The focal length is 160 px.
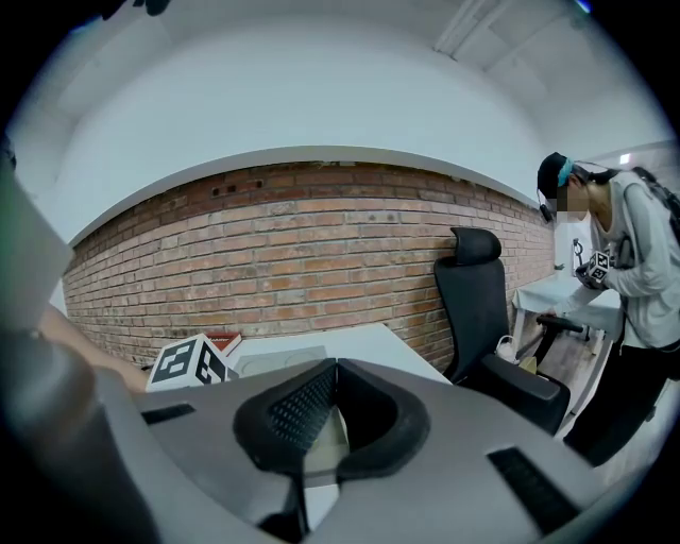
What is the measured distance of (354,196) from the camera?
597 millimetres

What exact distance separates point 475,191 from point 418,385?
109.6cm

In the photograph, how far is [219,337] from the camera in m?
0.508

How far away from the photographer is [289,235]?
1.876 feet

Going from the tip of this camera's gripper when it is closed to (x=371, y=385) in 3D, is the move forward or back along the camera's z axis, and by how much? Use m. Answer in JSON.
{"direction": "back", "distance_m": 0.034}

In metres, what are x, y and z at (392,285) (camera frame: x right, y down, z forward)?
(0.215, 0.043, 0.649)

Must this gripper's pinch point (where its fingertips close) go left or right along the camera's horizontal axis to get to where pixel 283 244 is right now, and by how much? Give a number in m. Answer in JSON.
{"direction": "left", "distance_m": 0.206}

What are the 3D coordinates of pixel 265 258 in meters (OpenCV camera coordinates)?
(-0.281, -0.060, 0.563)

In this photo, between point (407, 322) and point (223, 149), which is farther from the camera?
point (407, 322)

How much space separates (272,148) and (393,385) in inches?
24.62

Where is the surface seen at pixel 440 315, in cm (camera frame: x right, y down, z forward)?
(48.7, 19.6, 70.1)

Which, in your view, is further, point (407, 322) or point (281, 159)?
point (407, 322)

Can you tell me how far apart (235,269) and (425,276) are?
789 millimetres

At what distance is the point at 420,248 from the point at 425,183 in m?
0.315

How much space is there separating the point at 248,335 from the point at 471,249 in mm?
973

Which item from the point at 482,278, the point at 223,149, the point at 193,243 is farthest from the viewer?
the point at 482,278

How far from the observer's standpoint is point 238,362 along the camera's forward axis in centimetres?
34.8

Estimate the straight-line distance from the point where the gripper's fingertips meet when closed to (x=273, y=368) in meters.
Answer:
0.313

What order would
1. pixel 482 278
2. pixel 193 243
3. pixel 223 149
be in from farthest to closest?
pixel 482 278
pixel 193 243
pixel 223 149

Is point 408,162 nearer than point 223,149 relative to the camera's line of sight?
No

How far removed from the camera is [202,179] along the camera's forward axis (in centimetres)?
48.6

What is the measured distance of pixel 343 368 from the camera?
0.315ft

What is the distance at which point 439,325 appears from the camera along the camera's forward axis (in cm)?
70.6

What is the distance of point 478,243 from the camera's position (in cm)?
55.6

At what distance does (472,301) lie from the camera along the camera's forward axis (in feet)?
1.797

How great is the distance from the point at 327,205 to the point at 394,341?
54.1 centimetres

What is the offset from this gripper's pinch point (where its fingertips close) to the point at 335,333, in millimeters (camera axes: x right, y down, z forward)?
(-14, 172, 492)
